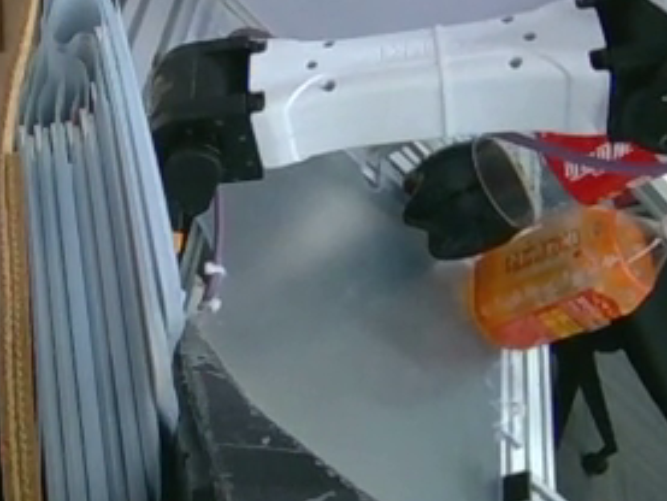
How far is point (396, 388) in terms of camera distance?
907 millimetres

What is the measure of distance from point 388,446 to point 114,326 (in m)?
0.767

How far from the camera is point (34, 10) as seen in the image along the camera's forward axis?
4.85 inches

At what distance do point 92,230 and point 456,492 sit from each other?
2.751ft

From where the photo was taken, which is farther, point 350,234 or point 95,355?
point 350,234

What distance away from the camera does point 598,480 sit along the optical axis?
3.050 meters

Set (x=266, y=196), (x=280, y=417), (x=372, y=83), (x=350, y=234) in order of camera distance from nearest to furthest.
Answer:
(x=372, y=83), (x=280, y=417), (x=266, y=196), (x=350, y=234)

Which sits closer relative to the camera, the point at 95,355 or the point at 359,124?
the point at 95,355

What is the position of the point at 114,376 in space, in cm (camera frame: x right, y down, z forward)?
(-2.4, 1.4, 11.3)

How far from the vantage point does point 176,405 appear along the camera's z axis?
0.389ft

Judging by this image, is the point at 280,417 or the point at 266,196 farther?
the point at 266,196

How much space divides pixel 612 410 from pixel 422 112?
2790mm

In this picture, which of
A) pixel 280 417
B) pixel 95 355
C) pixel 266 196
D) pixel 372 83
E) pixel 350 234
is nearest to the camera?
pixel 95 355

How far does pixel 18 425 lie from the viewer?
101 millimetres

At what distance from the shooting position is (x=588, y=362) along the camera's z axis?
9.539 feet

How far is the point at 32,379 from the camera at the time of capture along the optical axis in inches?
4.11

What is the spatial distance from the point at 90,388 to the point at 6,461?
1.3cm

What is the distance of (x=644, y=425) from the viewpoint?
135.42 inches

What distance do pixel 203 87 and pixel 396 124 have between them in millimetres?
112

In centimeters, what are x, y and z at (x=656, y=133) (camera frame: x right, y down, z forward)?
(16.4, -6.2, 59.7)

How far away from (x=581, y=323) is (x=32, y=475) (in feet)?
3.155

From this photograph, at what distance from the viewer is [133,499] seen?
11.1 centimetres

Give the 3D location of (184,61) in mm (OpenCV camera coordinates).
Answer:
(-92, -115, 629)
